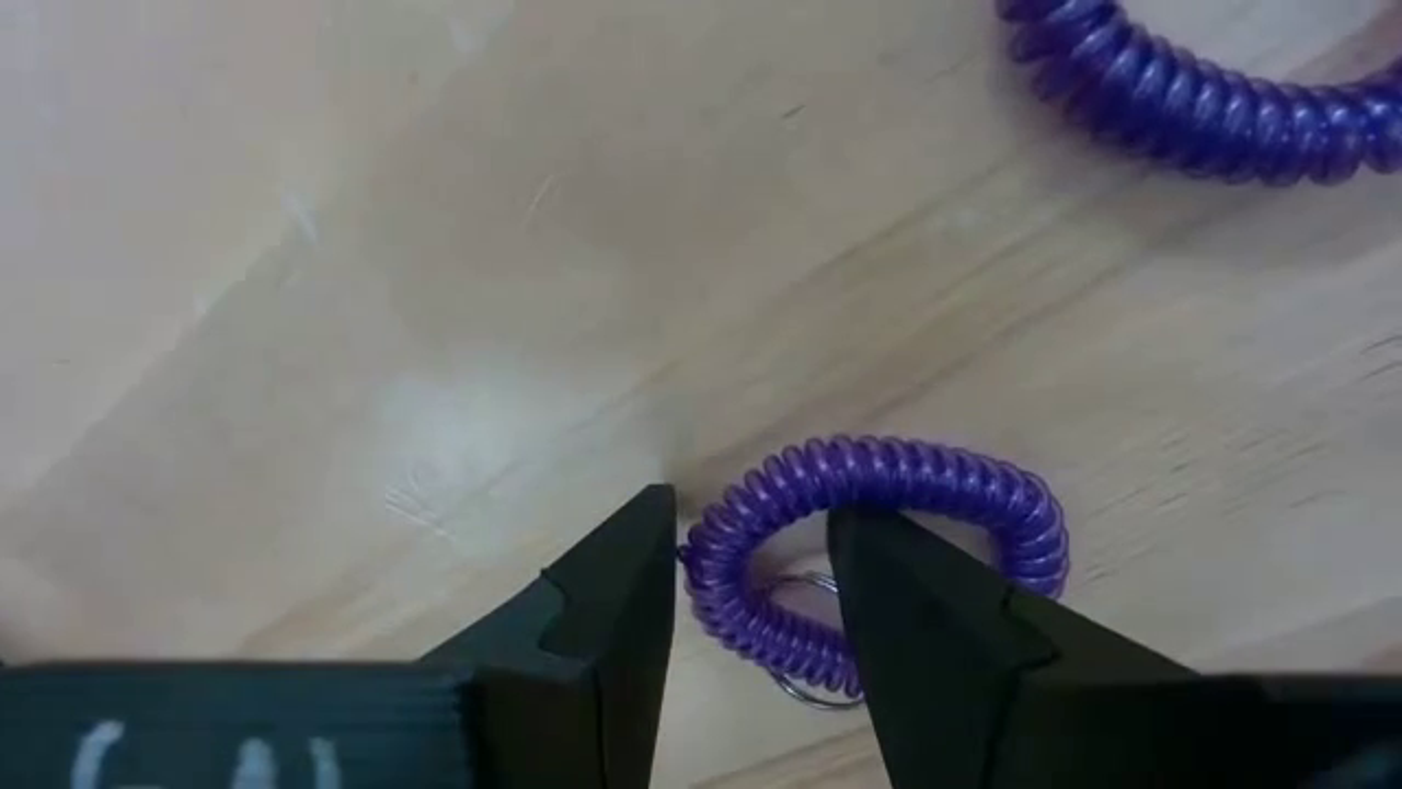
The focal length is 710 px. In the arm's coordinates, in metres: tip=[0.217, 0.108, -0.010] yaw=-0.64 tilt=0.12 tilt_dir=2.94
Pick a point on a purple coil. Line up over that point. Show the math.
Purple coil: pixel (881, 470)
Going straight down, the gripper lands at: (772, 525)
Error right in the picture: about 0.014 m
Error up in the picture: about 0.017 m
Picture right, in the arm's axes = (cos(yaw), sin(yaw)) = (cos(-0.64), sin(-0.64)) = (0.802, -0.597)
Picture up, in the arm's axes = (-sin(yaw), cos(yaw)) = (0.597, 0.802)
Move = error right * picture right + error up * picture up = 0.014 * (0.802, -0.597) + 0.017 * (0.597, 0.802) = (0.021, 0.005) m
Target = tip + move = (0.217, 0.108) + (0.021, 0.005) = (0.238, 0.113) m
Distance to move = sqrt(0.021^2 + 0.005^2) = 0.022 m
Lined up before moving (within 0.02 m)? 0.022 >= 0.02, so no
